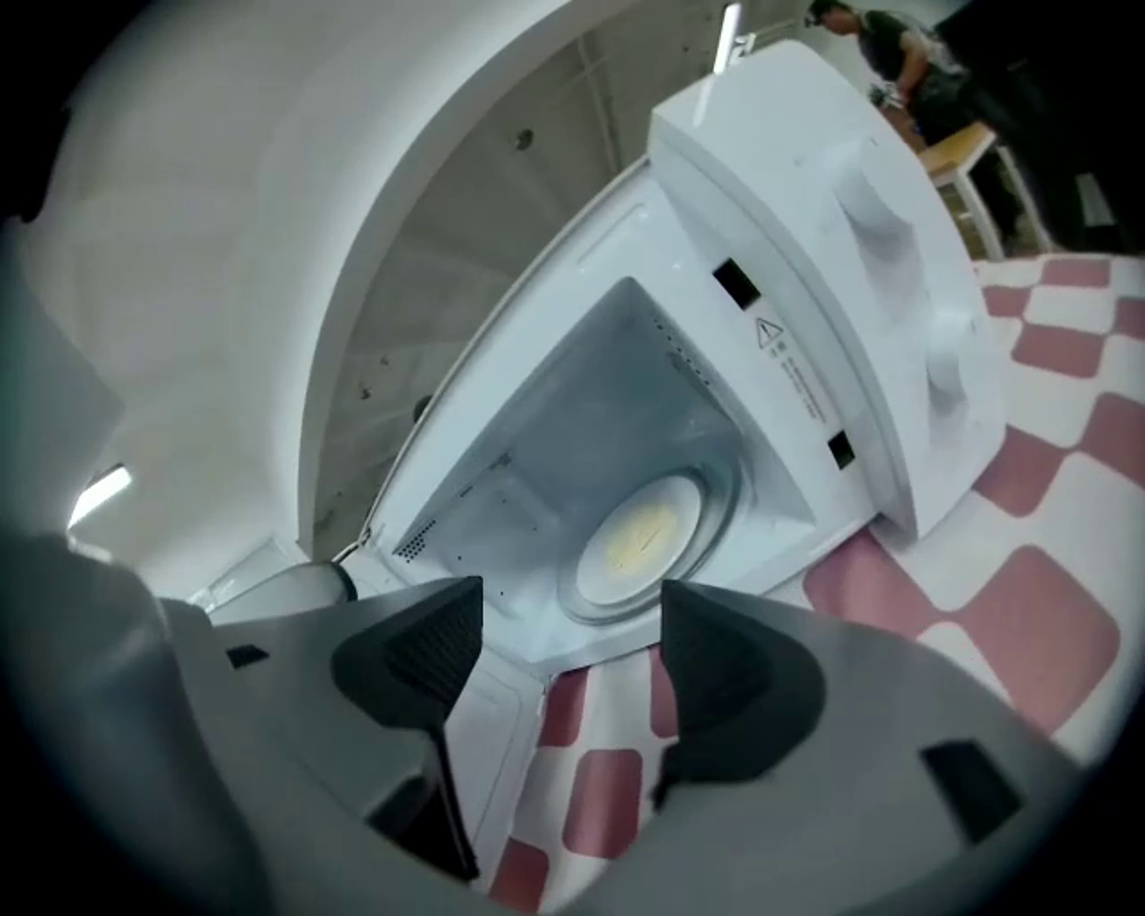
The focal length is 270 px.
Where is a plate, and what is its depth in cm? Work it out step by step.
Pixel: (639, 528)
Endpoints: (584, 598), (697, 485)
Apparent size = sqrt((697 - 584)^2 + (598 - 485)^2) = 160 px
True size: about 16.0 cm
Distance from the camera = focal length * true size / apparent size = 270 * 16.0 / 160 = 27.0 cm
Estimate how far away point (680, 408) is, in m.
0.363
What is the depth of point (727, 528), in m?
0.187
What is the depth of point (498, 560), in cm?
31.2
